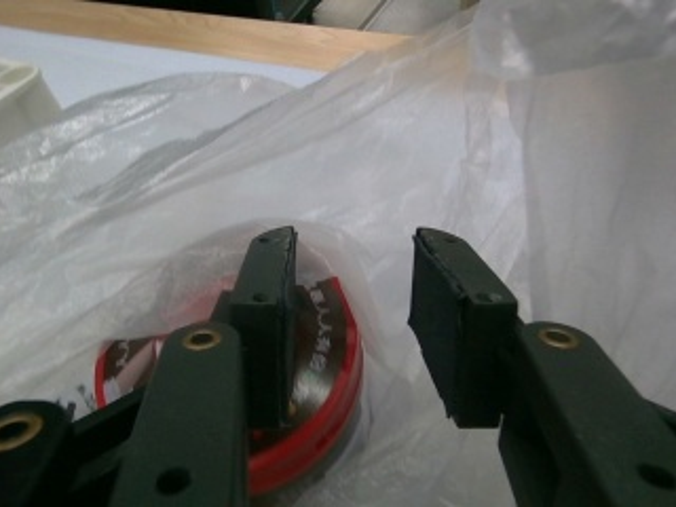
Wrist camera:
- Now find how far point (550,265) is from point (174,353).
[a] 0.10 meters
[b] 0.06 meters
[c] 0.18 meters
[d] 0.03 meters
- [c] 0.18 meters
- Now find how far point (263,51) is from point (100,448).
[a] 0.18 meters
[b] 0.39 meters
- [b] 0.39 meters
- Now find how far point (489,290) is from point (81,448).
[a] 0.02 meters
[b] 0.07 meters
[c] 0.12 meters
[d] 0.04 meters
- [b] 0.07 meters
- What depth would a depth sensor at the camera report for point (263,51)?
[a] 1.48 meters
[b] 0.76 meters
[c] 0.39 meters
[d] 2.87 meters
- [c] 0.39 meters
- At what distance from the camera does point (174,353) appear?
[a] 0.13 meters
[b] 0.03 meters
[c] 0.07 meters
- [c] 0.07 meters
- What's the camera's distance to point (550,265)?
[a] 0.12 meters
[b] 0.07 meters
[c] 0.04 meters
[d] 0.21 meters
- [d] 0.21 meters
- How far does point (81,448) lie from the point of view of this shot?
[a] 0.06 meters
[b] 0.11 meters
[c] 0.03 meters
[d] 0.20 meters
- [a] 0.06 meters
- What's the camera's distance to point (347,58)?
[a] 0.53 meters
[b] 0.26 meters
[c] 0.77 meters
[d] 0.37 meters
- [d] 0.37 meters
